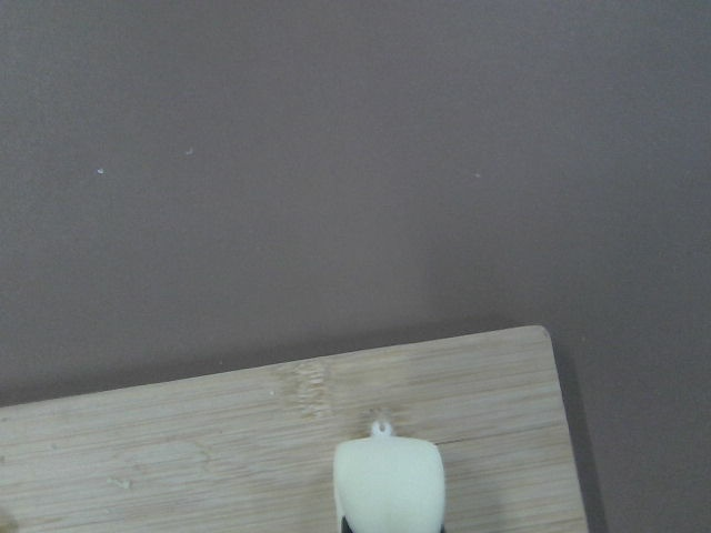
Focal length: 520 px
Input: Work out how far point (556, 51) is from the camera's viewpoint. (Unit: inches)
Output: Roughly 8.3 in
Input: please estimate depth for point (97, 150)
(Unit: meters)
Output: Roughly 0.208 m
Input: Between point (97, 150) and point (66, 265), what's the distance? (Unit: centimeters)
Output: Roughly 4.8 cm
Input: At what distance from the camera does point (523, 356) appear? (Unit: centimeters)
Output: Roughly 17.9 cm
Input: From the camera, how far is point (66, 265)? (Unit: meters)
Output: Roughly 0.202 m
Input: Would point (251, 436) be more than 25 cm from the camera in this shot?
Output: No
